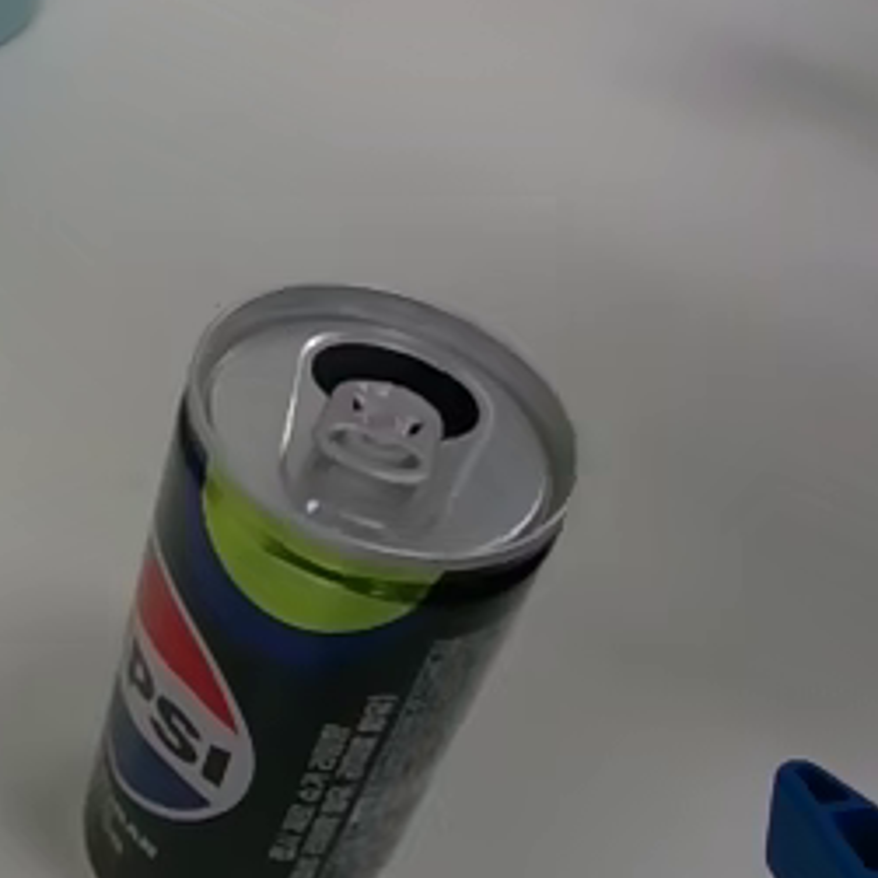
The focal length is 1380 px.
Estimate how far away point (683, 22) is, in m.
0.575
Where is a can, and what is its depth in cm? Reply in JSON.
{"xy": [327, 631], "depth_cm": 16.8}
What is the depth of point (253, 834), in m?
0.196
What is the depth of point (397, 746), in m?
0.185
